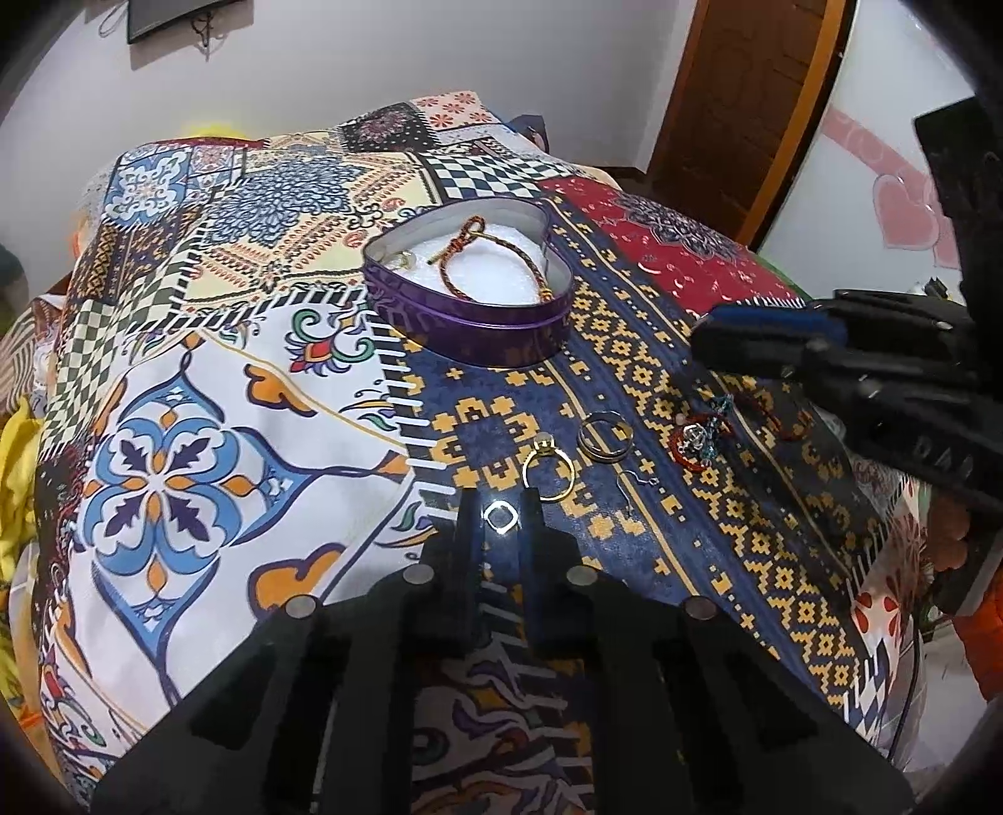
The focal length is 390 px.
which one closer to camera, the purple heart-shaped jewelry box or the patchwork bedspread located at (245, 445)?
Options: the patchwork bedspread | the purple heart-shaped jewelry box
the patchwork bedspread
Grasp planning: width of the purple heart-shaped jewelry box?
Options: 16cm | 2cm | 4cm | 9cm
9cm
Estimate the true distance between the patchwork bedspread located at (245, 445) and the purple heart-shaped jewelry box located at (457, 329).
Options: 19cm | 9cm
9cm
